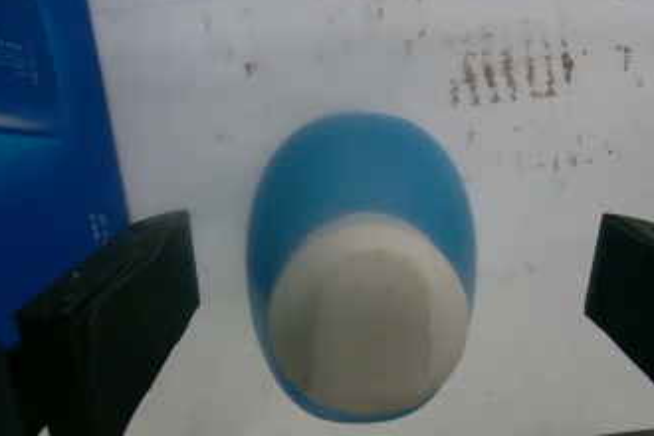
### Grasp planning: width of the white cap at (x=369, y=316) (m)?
0.030 meters

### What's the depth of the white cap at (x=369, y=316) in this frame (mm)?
60 millimeters

